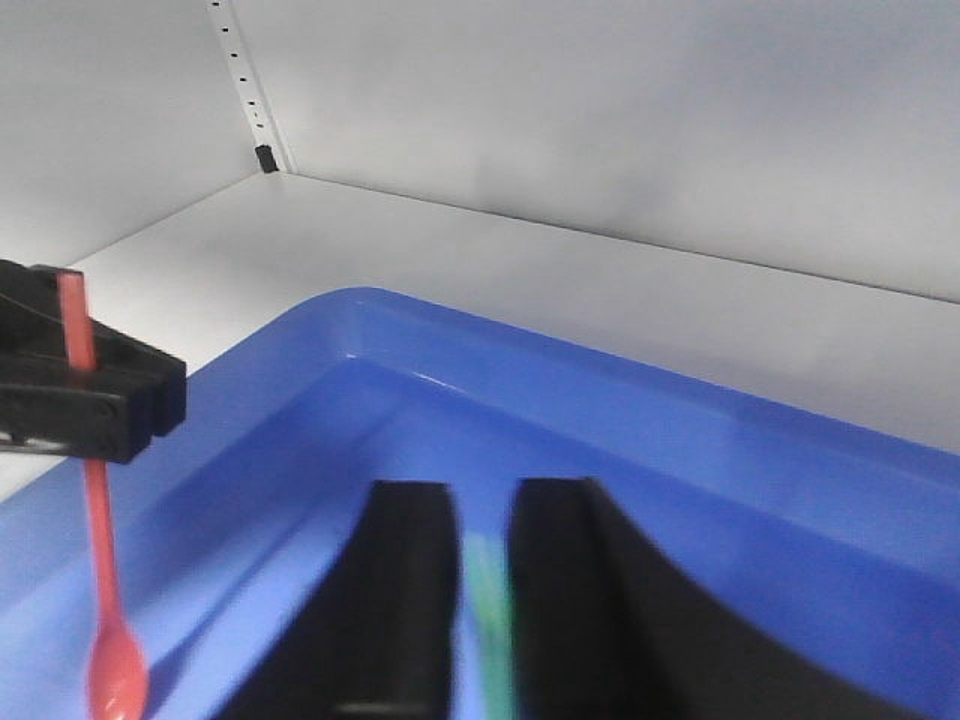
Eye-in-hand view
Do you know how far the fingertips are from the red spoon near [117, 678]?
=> I estimate 17.3 cm.
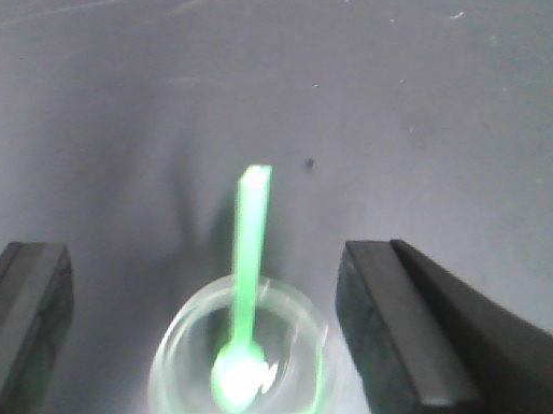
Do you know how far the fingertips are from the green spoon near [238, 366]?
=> I estimate 8.7 cm.
